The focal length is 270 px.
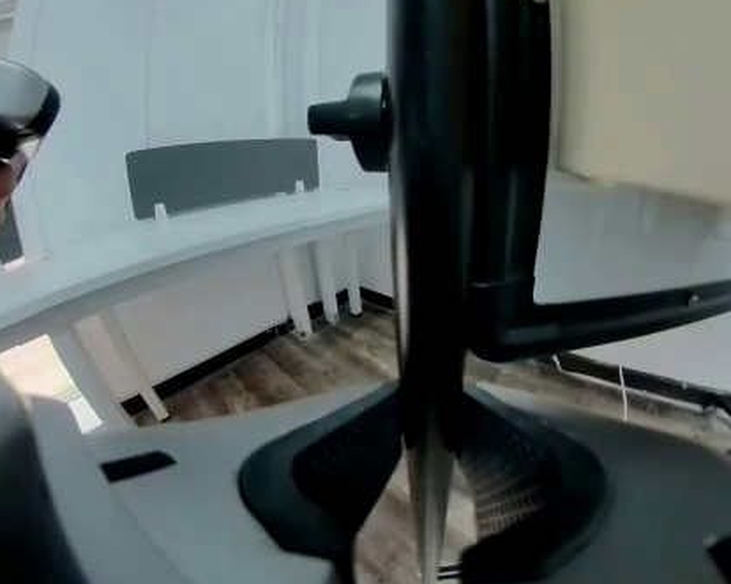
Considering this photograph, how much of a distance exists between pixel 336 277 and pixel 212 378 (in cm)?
86.1

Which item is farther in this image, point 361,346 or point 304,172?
point 361,346

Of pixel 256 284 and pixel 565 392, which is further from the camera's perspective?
pixel 256 284

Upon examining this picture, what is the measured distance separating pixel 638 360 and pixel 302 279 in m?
1.699

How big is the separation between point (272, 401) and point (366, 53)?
1644 mm

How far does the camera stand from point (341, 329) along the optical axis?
5.175ft

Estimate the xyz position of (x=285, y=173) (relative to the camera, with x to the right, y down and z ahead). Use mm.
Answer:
(-378, -521, 1138)

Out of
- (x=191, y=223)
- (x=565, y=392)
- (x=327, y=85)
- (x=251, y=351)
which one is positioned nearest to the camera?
(x=191, y=223)

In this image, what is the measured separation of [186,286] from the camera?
1.142 meters

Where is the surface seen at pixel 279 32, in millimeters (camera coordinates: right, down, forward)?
(-469, -1173, 910)

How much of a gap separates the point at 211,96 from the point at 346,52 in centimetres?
68.1

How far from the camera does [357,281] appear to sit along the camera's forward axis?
1629mm

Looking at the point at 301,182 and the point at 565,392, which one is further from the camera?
the point at 301,182

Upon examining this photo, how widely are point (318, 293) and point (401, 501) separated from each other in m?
1.179

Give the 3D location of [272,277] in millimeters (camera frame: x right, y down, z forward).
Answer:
(-496, -69, 1430)

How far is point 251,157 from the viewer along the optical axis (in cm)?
101.3

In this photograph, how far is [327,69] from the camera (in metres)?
1.099

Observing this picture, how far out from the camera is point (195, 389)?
3.992 feet

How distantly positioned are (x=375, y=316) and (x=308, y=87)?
133.0 centimetres

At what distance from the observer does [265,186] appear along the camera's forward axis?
110.2 centimetres

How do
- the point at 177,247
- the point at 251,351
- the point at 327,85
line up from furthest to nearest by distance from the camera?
the point at 251,351
the point at 327,85
the point at 177,247

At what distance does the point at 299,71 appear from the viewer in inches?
41.71

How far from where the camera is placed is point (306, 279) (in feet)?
5.114
